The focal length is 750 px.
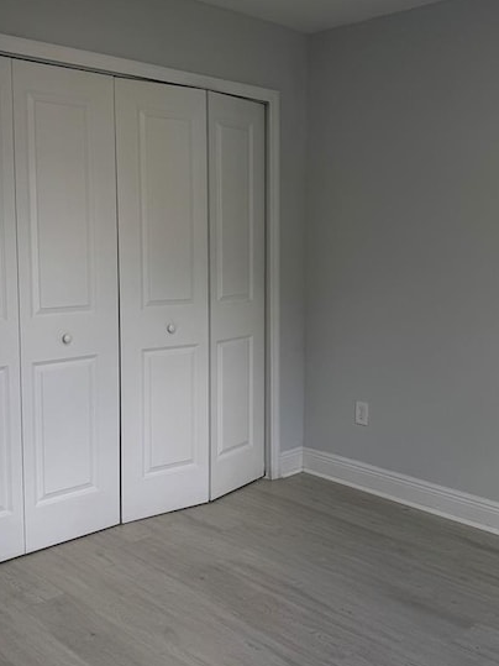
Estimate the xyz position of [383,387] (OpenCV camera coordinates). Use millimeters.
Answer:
(680, 275, 3769)

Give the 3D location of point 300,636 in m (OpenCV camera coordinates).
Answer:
(0.17, 1.01, 2.53)

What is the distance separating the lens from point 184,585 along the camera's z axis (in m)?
2.91

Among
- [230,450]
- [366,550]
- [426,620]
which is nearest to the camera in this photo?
[426,620]

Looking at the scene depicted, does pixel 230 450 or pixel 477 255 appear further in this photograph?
pixel 230 450

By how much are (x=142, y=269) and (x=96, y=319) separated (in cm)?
31

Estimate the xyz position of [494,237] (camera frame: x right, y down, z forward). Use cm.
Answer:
(108, -42, 322)

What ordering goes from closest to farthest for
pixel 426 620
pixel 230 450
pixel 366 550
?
pixel 426 620, pixel 366 550, pixel 230 450

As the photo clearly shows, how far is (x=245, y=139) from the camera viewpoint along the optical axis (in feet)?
12.3

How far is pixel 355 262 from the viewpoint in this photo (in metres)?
3.85

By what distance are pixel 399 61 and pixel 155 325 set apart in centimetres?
173

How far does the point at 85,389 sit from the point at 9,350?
0.40 metres

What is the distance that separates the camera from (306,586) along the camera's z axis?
288 centimetres

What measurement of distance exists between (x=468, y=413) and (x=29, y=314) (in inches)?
77.3

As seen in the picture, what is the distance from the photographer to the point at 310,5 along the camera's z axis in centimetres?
343

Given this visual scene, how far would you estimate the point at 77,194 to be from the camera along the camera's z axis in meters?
3.14

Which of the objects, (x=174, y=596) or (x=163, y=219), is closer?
(x=174, y=596)

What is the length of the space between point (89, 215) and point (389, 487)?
1970 mm

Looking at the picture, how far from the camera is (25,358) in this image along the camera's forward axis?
307 centimetres

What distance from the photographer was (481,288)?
3.29 meters

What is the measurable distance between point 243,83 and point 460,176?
1171 mm

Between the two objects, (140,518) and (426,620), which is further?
(140,518)

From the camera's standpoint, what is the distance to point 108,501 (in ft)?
11.2
